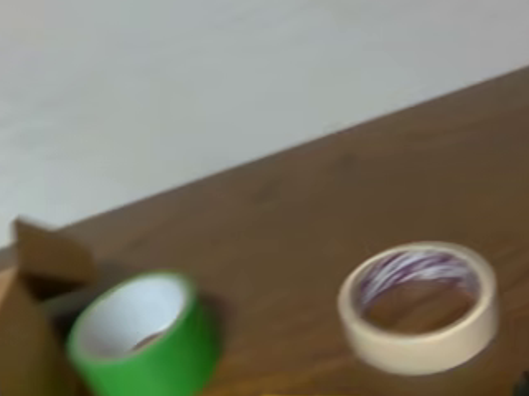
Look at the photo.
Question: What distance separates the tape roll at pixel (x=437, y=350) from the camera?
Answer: about 28.9 centimetres

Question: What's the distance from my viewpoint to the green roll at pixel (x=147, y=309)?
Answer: about 39.5 centimetres

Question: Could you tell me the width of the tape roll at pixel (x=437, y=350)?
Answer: about 9.0 centimetres

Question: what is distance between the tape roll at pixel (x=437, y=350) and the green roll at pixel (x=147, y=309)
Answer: about 20.7 centimetres

